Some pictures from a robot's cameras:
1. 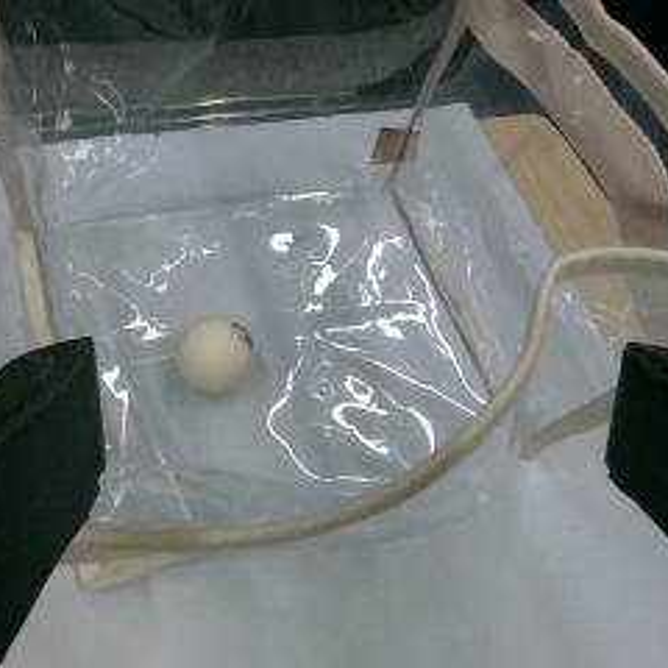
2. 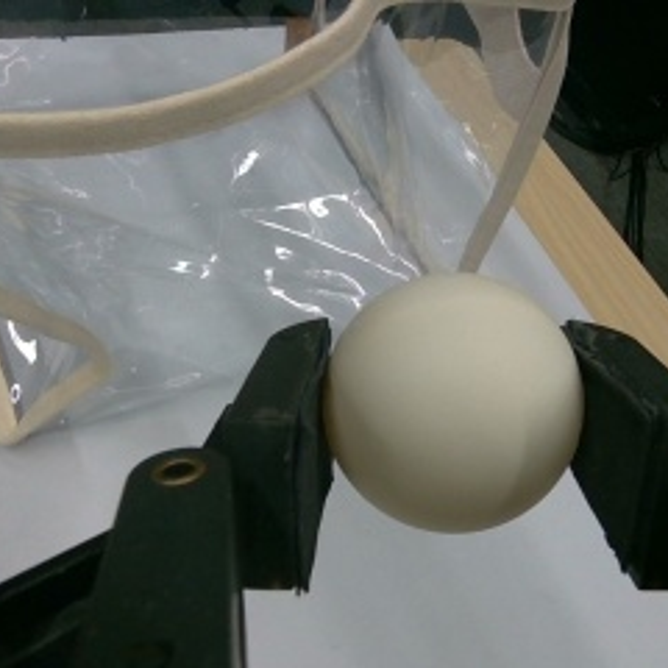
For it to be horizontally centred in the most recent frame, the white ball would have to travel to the left.
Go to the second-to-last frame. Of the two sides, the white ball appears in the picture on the left.
